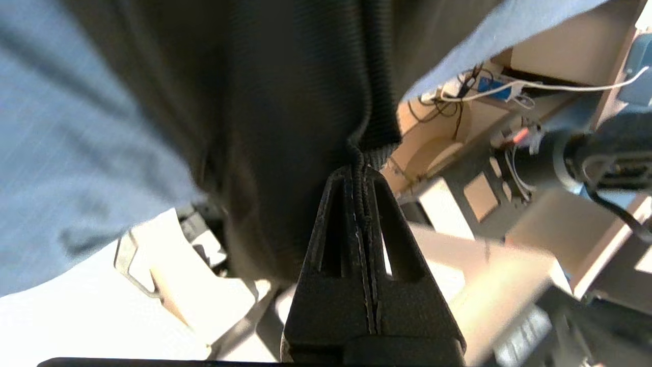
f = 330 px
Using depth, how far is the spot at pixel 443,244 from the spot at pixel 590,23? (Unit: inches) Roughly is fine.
It comes to 49 inches.

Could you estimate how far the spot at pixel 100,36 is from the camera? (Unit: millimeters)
It's about 172 millimeters away.

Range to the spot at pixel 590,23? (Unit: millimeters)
It's about 1080 millimeters away.

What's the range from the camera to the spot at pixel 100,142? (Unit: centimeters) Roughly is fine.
Somewhere near 20 centimeters.

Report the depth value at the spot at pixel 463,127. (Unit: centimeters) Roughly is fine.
The depth is 156 centimeters.

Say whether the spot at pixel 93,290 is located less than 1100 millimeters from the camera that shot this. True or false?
true

